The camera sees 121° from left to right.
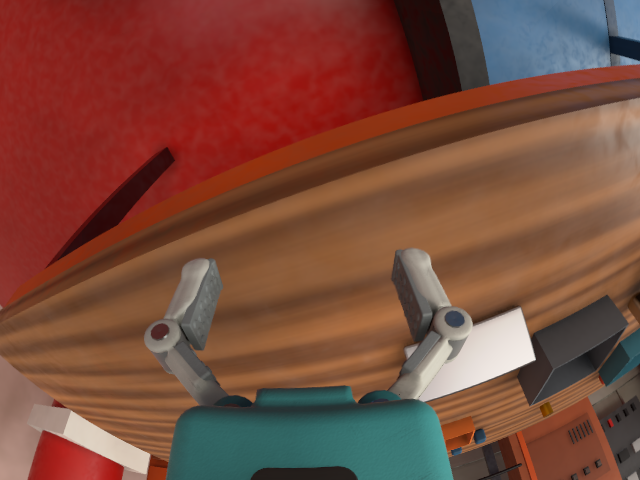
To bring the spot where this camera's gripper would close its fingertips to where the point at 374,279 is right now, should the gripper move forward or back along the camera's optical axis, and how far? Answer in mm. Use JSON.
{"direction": "forward", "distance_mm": 79}

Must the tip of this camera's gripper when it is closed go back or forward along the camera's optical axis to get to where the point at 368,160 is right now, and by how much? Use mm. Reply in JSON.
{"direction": "forward", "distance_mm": 41}

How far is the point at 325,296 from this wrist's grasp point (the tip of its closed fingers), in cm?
9.1

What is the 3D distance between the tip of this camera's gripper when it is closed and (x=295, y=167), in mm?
92

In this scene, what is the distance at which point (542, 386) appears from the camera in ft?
0.824

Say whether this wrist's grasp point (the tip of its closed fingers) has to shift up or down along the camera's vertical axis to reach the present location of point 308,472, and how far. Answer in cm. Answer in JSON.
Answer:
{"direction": "down", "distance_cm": 3.0}

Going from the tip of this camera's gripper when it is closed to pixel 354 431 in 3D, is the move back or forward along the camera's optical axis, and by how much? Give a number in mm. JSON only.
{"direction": "back", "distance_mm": 70}

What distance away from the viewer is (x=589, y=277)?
0.723 feet

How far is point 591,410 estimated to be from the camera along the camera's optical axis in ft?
7.471

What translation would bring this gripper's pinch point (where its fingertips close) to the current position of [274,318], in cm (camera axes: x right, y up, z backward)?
(-2.8, -4.7, -9.8)

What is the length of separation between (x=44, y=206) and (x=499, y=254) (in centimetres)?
168.4

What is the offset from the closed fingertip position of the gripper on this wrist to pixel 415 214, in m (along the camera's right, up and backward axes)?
(0.061, 0.026, -0.050)

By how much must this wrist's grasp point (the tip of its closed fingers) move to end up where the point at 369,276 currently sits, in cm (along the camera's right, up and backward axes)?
(3.8, -1.3, -7.7)

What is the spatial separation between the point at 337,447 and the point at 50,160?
149.1 centimetres

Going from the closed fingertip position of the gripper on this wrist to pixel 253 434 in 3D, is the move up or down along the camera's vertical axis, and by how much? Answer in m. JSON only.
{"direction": "down", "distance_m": 0.026}

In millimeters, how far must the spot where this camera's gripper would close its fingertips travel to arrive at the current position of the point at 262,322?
119

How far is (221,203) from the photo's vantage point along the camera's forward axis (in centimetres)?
19.0

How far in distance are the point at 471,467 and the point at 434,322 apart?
17.949 feet

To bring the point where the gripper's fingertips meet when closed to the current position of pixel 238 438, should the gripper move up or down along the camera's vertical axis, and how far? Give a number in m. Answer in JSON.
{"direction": "down", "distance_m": 0.027}

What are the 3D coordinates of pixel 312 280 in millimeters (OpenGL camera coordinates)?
(-5, -26, -196)
